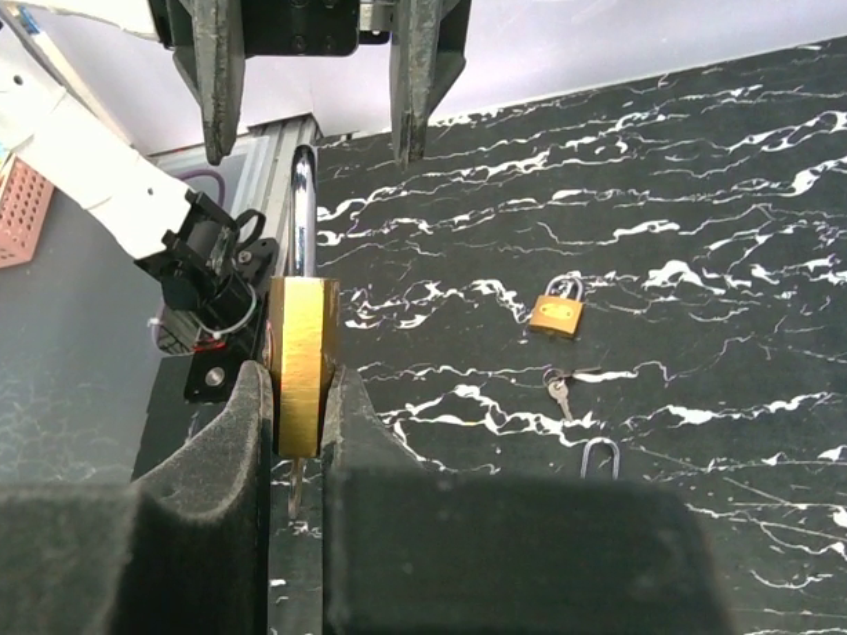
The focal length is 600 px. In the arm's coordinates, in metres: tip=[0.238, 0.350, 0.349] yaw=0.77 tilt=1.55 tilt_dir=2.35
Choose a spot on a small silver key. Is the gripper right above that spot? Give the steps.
Small silver key: pixel (559, 392)
Going straight down, the gripper lands at: (307, 380)
Gap right in the image ≈ 0.084 m
Gap up in the image ≈ 0.160 m
Image right, in the arm's axes = (cos(yaw), sin(yaw)) = (cos(0.77), sin(0.77)) = (0.718, 0.696)
Image up, in the arm's axes = (-sin(yaw), cos(yaw)) = (-0.696, 0.718)
Move = gap right × image right + gap up × image up = 0.084 × (0.718, 0.696) + 0.160 × (-0.696, 0.718) = (-0.051, 0.173) m
Goal = tip + move = (0.238, 0.350) + (-0.051, 0.173) = (0.187, 0.523) m
Length of the move = √((-0.051)² + 0.173²) = 0.180 m
Lined up (within 0.02 m)? 0.180 ≥ 0.02, so no
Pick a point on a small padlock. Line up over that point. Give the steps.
Small padlock: pixel (555, 318)
Going straight down, the gripper lands at: (307, 380)
Gap right in the image ≈ 0.096 m
Gap up in the image ≈ 0.222 m
Image right, in the arm's axes = (cos(yaw), sin(yaw)) = (cos(0.77), sin(0.77)) = (0.718, 0.696)
Image up, in the arm's axes = (-sin(yaw), cos(yaw)) = (-0.696, 0.718)
Move = gap right × image right + gap up × image up = 0.096 × (0.718, 0.696) + 0.222 × (-0.696, 0.718) = (-0.086, 0.226) m
Goal = tip + move = (0.238, 0.350) + (-0.086, 0.226) = (0.152, 0.576) m
Length of the move = √((-0.086)² + 0.226²) = 0.242 m
Lined up before the move (within 0.02 m)? 0.242 ≥ 0.02, so no
